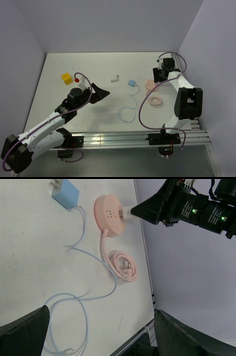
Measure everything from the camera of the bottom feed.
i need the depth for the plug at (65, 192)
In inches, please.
14.1 inches

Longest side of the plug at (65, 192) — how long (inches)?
2.6 inches

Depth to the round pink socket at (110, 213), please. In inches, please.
18.8 inches

